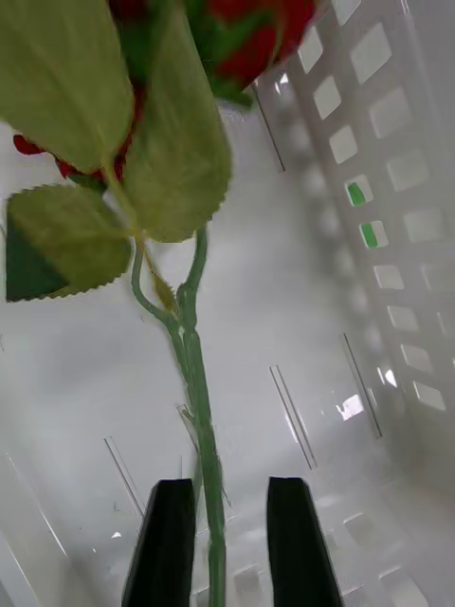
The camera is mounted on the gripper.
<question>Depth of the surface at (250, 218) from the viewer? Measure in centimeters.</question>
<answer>21.5 centimeters</answer>
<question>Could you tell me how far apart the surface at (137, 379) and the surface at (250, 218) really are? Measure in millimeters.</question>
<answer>114 millimeters</answer>
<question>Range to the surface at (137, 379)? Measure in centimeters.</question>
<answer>21.6 centimeters</answer>
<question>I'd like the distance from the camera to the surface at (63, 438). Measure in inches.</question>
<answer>8.4 inches</answer>
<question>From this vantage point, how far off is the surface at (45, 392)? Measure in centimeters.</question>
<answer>21.0 centimeters</answer>
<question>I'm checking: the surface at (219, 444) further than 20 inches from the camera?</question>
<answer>No</answer>
